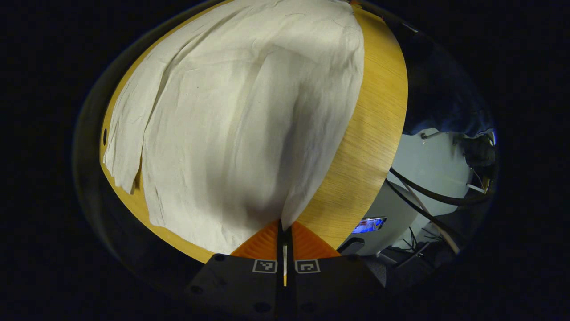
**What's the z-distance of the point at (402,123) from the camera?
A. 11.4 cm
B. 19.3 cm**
A. 11.4 cm

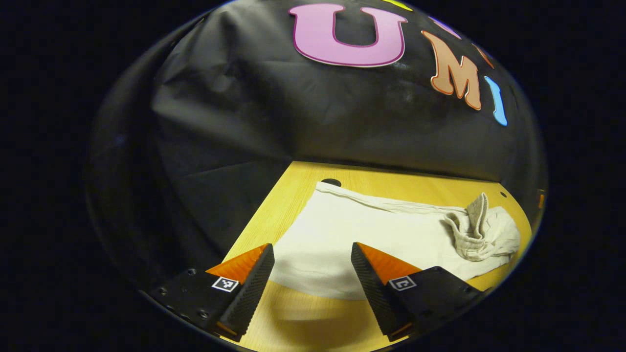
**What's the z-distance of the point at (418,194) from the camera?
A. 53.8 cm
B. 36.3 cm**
B. 36.3 cm

